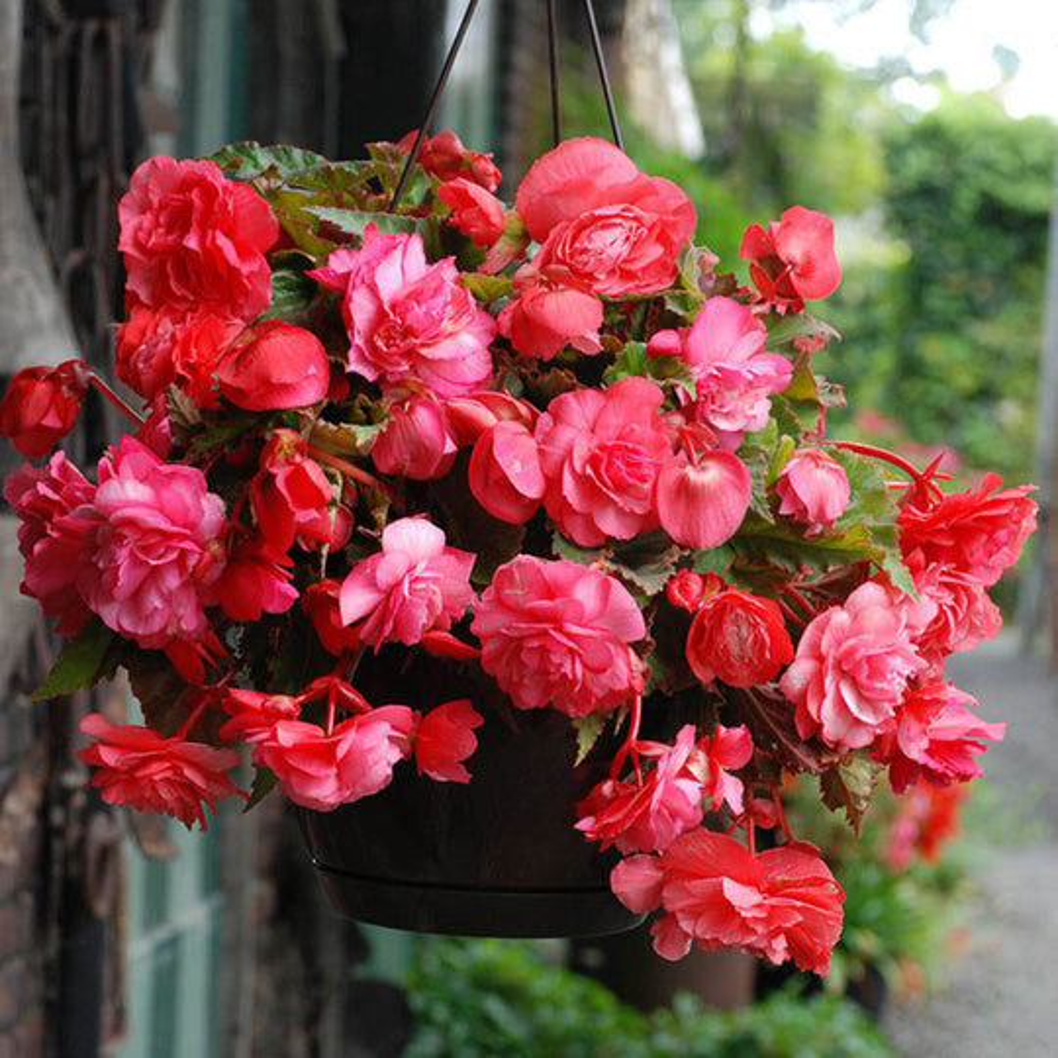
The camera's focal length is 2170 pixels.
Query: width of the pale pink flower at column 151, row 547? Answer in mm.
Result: about 73 millimetres
